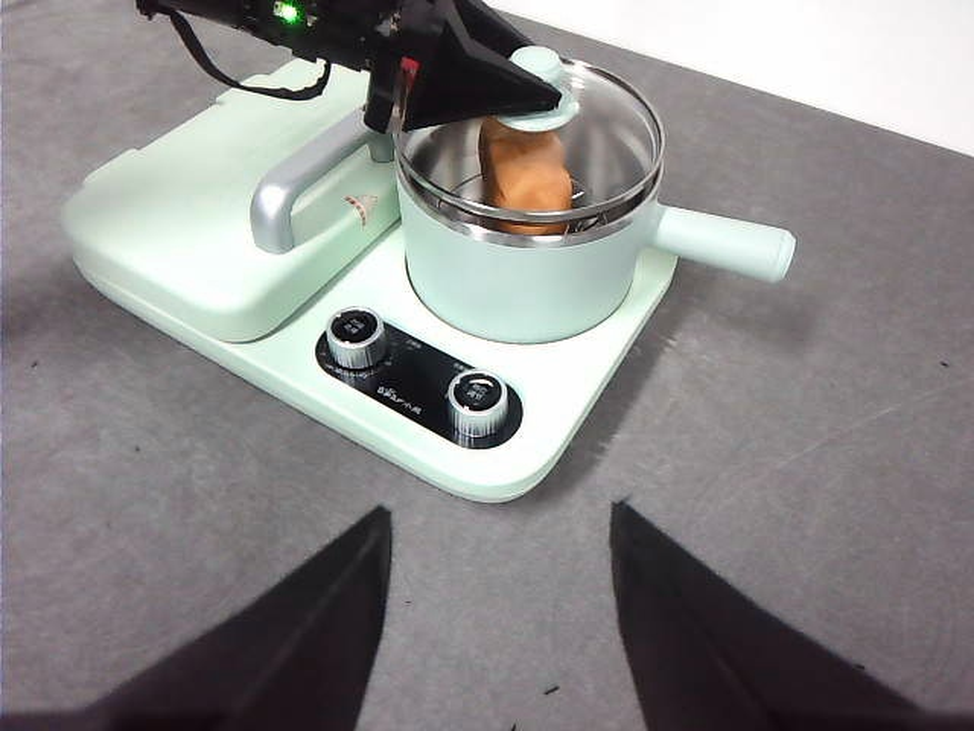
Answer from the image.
(1) what's the side-to-side gap from the fingers to the orange-brown potato at (x=525, y=166)
Give it in cm.
Solution: 1.5 right
(2) Looking through the gripper camera, what's the vertical distance between the gripper's aim line and the orange-brown potato at (x=525, y=166)? Give it in cm.
Solution: 3.4 up
(3) Give the along-axis distance from the fingertip plane to the orange-brown potato at (x=525, y=166). Give it in cm. Digits only.
Solution: 30.6
